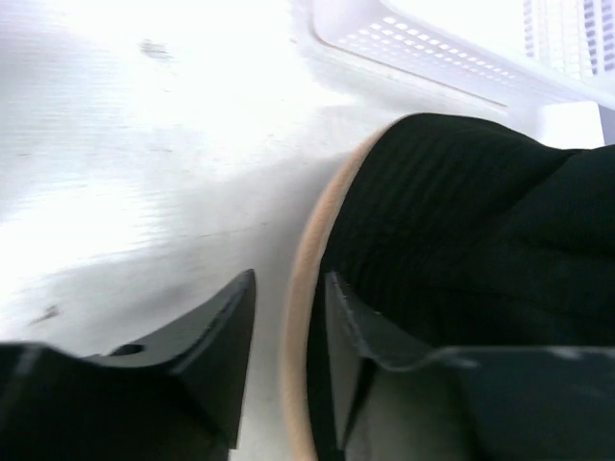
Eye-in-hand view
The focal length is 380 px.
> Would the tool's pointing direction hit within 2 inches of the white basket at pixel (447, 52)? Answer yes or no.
No.
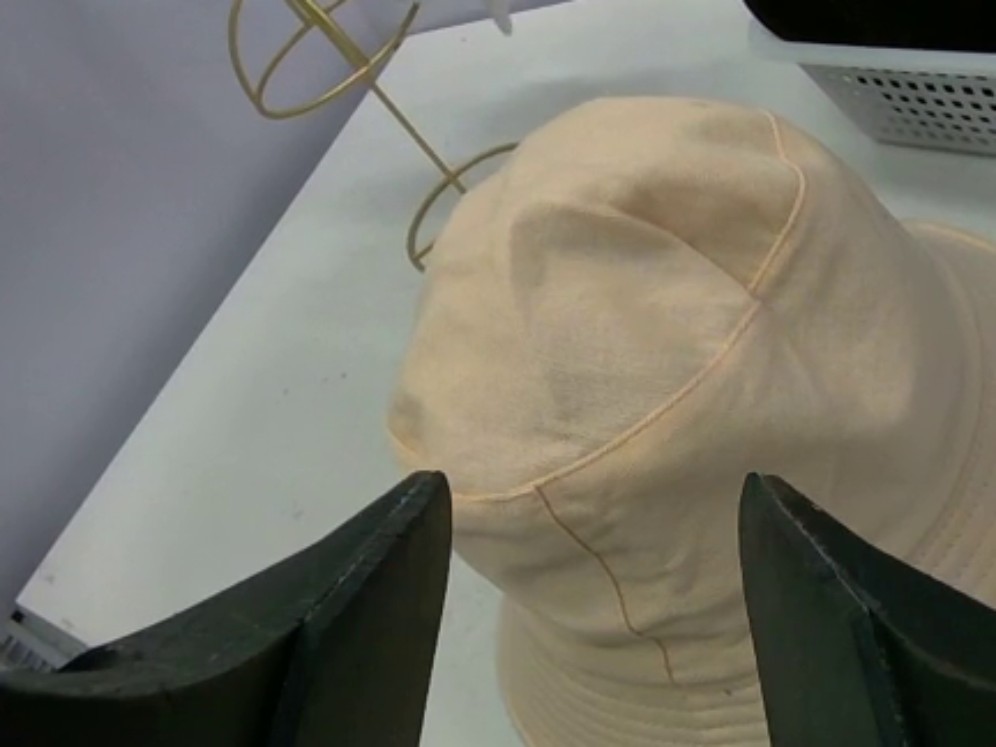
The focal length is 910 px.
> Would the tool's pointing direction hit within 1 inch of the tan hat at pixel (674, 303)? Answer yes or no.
No.
